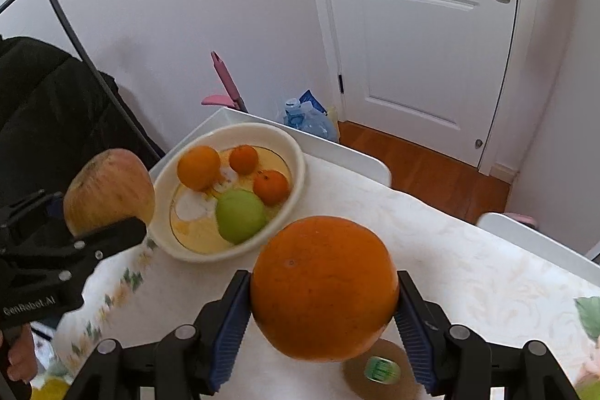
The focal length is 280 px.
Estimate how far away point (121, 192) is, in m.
0.144
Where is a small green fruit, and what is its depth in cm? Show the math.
Location: (241, 212)
Opposite edges: (235, 189), (246, 240)
Apparent size = √((246 − 235)² + (240 − 189)²) = 52 px
True size ≈ 5.0 cm
Depth = focal length × true size ÷ apparent size = 280 × 5.0 ÷ 52 = 26.9 cm
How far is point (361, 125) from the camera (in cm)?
148.8
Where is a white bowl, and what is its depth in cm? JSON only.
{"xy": [251, 133], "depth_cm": 35.6}
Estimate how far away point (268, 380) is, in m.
0.202
